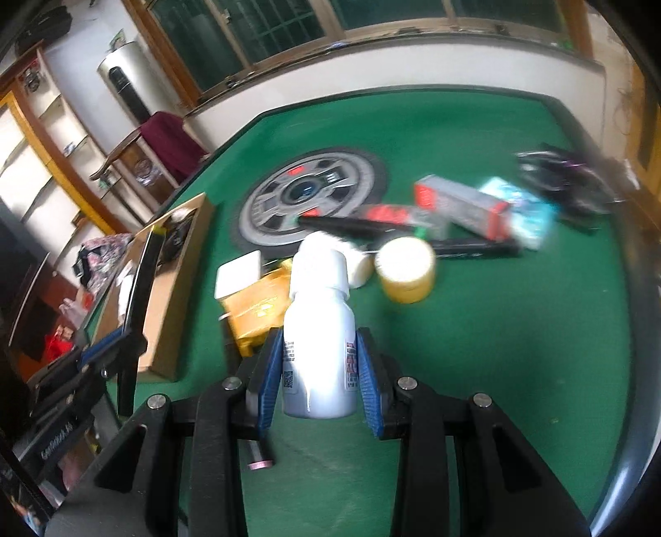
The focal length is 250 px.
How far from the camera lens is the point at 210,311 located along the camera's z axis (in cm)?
26.0

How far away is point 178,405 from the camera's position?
70 mm

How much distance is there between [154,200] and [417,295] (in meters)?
1.241

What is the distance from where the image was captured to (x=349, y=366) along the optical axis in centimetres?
10.4

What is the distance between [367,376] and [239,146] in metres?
0.646

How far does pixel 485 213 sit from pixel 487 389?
13.0 centimetres

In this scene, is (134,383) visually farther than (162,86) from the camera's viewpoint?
No

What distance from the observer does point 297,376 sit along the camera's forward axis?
101 millimetres

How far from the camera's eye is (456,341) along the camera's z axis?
6.06 inches

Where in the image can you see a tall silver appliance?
(124,83)

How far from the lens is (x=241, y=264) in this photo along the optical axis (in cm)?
24.6

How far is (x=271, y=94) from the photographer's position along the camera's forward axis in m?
1.236

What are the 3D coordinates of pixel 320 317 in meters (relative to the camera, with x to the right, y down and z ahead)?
(0.001, 0.019, 0.110)

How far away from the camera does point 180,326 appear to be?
0.248m

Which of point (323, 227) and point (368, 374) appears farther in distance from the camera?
point (323, 227)

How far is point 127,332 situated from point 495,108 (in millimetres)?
588

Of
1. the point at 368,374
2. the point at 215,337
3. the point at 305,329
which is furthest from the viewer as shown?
the point at 215,337

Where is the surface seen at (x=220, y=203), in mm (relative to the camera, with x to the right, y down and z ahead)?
(-167, -119, 406)
